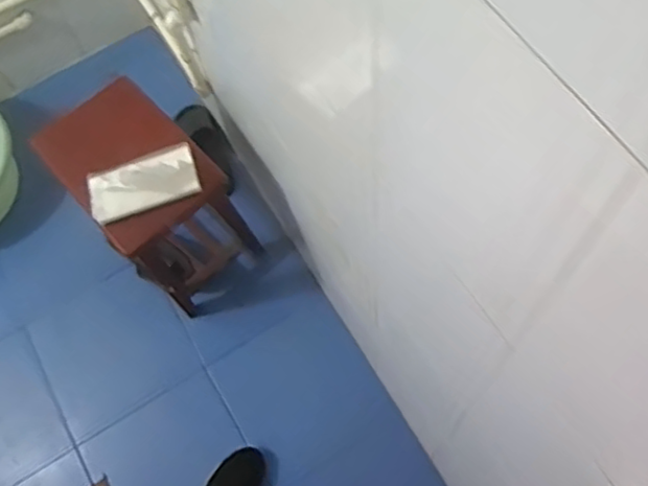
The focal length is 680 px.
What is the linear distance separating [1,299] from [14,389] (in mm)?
206

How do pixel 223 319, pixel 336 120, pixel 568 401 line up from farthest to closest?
pixel 223 319
pixel 336 120
pixel 568 401

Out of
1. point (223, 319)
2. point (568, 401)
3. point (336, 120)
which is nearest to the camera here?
point (568, 401)

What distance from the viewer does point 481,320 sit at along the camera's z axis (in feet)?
3.984

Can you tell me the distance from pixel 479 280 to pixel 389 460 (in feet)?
1.309

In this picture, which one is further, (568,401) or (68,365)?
(68,365)

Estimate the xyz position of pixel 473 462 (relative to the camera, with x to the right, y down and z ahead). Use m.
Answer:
(0.261, 0.380, 1.198)

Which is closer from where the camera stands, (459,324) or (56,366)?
(459,324)

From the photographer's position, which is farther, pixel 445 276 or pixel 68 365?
pixel 68 365

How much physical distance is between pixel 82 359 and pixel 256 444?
450 mm

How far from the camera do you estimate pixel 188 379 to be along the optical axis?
145.3 cm

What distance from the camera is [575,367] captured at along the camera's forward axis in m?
1.129

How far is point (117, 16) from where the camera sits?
171.3cm

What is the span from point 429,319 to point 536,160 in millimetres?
341

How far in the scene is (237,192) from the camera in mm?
1591

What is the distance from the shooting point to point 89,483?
1.395 metres

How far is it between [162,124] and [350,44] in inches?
15.01

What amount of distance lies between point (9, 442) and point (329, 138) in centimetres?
96.7

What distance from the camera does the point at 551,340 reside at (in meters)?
1.158

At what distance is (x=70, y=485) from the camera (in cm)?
139.9

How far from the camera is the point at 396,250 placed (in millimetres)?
1262

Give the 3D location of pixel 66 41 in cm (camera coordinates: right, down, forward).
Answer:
(-65.4, -51.3, 171.7)

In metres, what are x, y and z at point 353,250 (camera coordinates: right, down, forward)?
(0.057, 0.013, 1.299)
